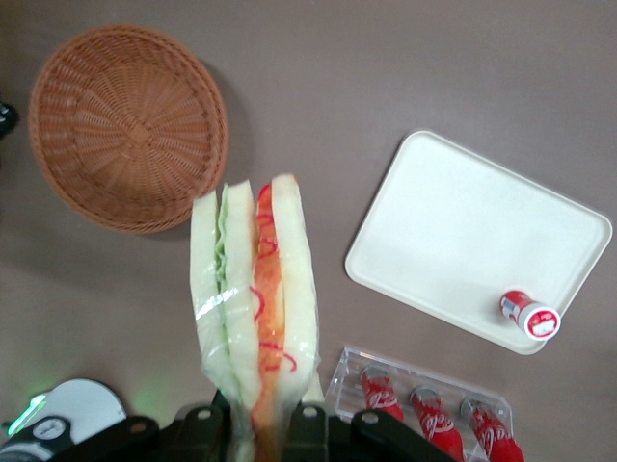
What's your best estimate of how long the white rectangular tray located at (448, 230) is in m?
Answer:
approx. 0.381 m
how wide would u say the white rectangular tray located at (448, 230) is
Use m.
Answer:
approx. 0.266 m
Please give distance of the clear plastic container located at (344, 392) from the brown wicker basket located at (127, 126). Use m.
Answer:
approx. 0.575 m
